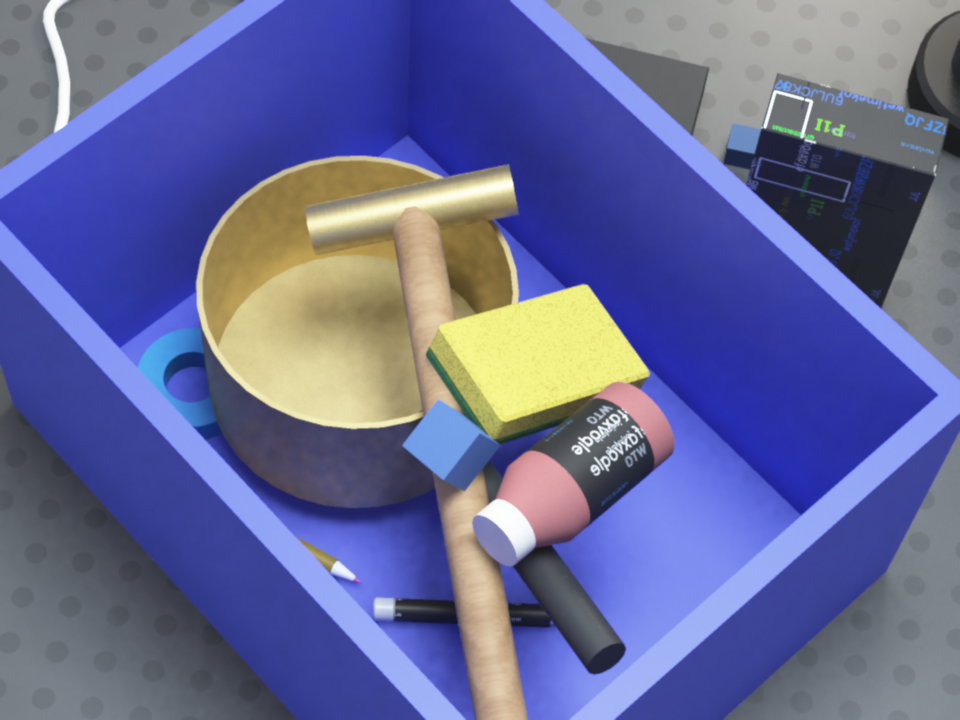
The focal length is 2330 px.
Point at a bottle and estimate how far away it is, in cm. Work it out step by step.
Pixel: (575, 473)
Endpoints: (484, 548), (657, 406)
Apparent size = sqrt((657 - 484)**2 + (548 - 406)**2) = 224 px
True size ~ 11.0 cm
Depth = focal length * true size / apparent size = 2330 * 11.0 / 224 = 114.4 cm
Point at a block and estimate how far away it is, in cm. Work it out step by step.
Pixel: (741, 146)
Endpoints: (736, 166), (746, 126)
Apparent size = sqrt((746 - 736)**2 + (166 - 126)**2) = 41 px
True size ~ 2.5 cm
Depth = focal length * true size / apparent size = 2330 * 2.5 / 41 = 142.1 cm
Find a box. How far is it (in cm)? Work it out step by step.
Pixel: (847, 175)
Endpoints: (751, 167), (918, 214)
Apparent size = sqrt((918 - 751)**2 + (214 - 167)**2) = 173 px
True size ~ 9.2 cm
Depth = focal length * true size / apparent size = 2330 * 9.2 / 173 = 123.9 cm
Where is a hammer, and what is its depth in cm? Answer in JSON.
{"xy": [426, 313], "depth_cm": 119.5}
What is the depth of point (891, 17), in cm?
146.7
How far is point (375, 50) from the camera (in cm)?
129.9
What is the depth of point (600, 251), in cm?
129.6
